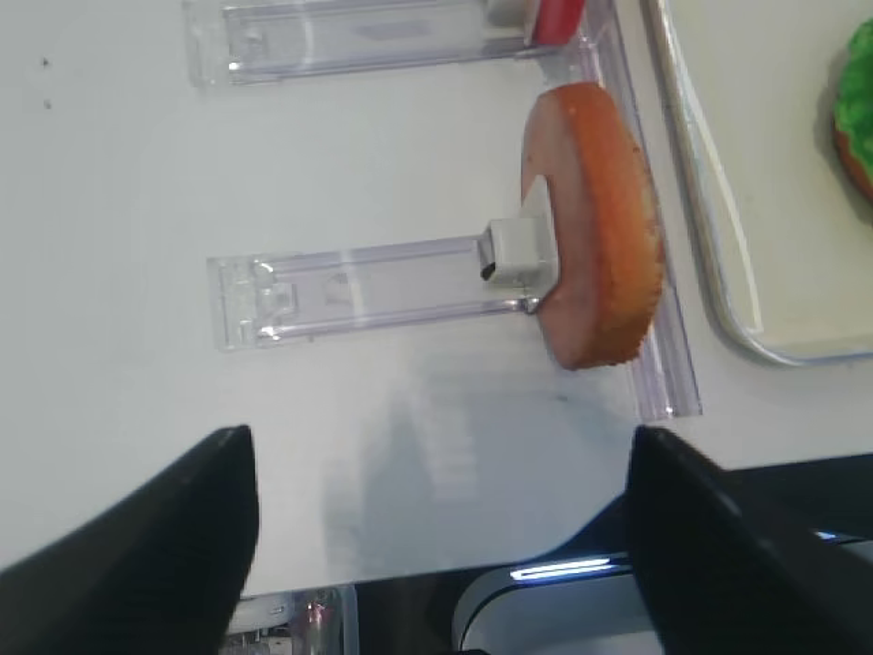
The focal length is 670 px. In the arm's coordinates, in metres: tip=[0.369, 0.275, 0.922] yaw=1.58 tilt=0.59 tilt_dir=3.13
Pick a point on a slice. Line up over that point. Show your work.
Slice: at (595, 317)
Spot straight below the gripper: (432, 447)
Error right in the picture: about 0.046 m
Error up in the picture: about 0.037 m
Picture right, in the arm's axes = (cos(yaw), sin(yaw)) = (cos(1.58), sin(1.58)) = (-0.009, 1.000)
Picture up, in the arm's axes = (-sin(yaw), cos(yaw)) = (-1.000, -0.009)
Move = error right * picture right + error up * picture up = 0.046 * (-0.009, 1.000) + 0.037 * (-1.000, -0.009) = (-0.037, 0.046) m
Target = tip + move = (0.369, 0.275) + (-0.037, 0.046) = (0.332, 0.321) m
Distance to move = sqrt((-0.037)^2 + 0.046^2) = 0.059 m
Lined up to begin with (within 0.02 m)? 0.059 >= 0.02, so no
